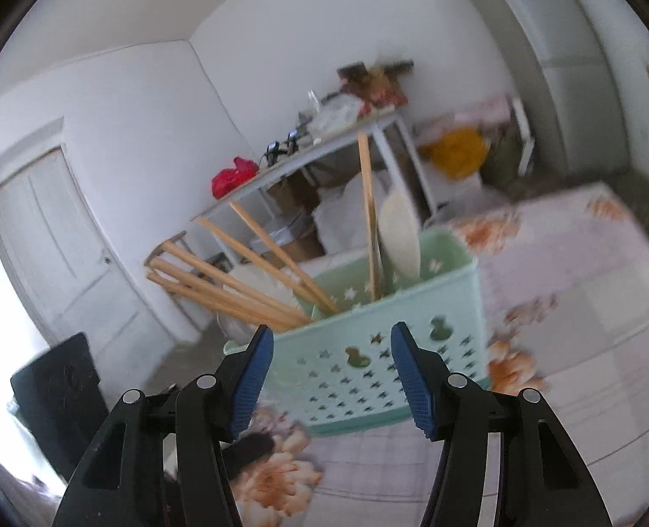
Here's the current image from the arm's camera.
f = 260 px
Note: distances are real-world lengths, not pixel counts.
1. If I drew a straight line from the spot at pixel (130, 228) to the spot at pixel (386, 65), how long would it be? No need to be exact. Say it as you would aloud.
Two hundred fifteen centimetres.
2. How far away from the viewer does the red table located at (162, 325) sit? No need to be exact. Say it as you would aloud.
Red table not visible.
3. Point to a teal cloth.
Not visible.
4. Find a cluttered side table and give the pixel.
(325, 142)
